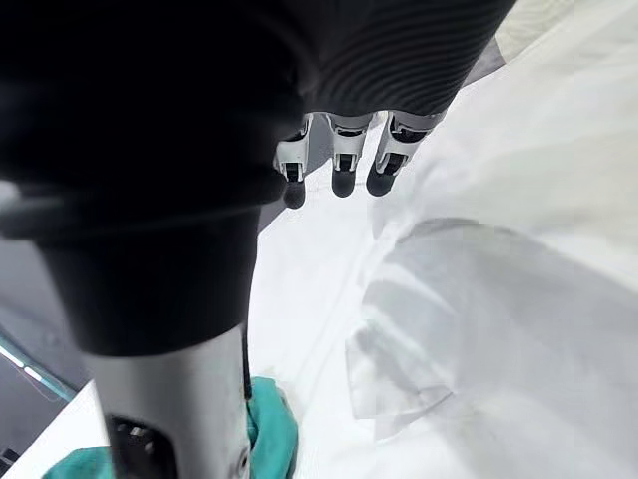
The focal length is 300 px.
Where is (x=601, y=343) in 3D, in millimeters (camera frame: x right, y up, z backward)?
(113, -36, -115)

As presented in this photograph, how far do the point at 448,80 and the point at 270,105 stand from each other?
0.063 meters

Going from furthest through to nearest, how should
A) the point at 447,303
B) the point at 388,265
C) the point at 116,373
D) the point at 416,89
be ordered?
the point at 388,265 → the point at 447,303 → the point at 416,89 → the point at 116,373

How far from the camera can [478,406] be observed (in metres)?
0.128

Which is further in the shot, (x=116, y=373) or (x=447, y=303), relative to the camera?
(x=447, y=303)

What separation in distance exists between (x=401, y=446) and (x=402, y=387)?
0.108 feet

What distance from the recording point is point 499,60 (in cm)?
40.1

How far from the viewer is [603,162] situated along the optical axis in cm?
17.4

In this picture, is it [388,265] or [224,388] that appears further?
[388,265]

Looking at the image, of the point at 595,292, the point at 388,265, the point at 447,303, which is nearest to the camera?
the point at 595,292

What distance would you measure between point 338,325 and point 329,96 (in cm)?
21.4

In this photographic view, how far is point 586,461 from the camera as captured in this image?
0.298ft

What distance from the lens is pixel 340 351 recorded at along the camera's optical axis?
232 millimetres

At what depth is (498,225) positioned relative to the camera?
0.211 metres

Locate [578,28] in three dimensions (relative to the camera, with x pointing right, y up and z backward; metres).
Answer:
(0.277, 0.230, -0.300)

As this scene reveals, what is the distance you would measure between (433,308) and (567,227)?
0.283 ft

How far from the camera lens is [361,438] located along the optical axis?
0.513 feet

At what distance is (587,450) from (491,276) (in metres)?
0.105

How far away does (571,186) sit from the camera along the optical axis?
18.1cm

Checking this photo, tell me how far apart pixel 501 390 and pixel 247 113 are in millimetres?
146

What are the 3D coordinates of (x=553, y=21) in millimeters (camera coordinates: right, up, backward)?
(269, 254, -324)

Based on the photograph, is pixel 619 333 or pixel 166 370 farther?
pixel 619 333

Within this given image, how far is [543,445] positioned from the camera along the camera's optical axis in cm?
10.2
